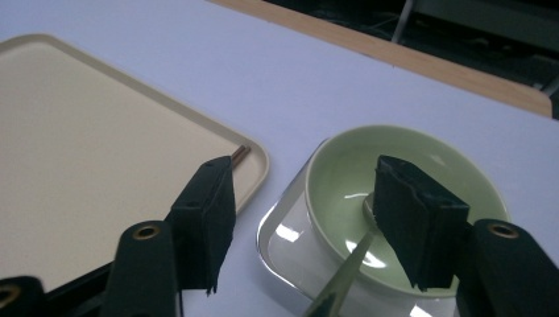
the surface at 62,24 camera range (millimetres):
410
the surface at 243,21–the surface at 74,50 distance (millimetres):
228
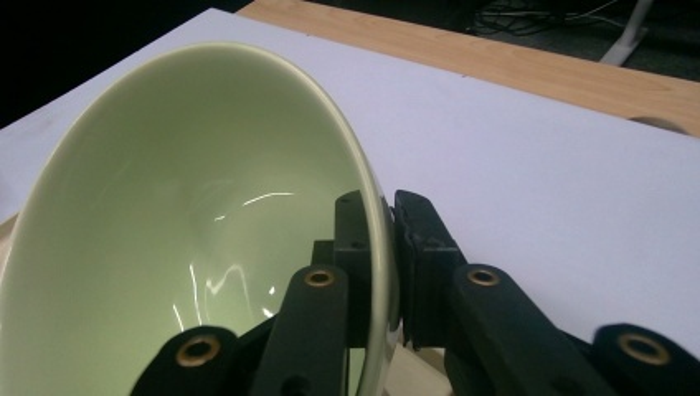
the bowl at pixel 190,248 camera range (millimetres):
171
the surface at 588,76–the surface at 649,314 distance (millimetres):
238
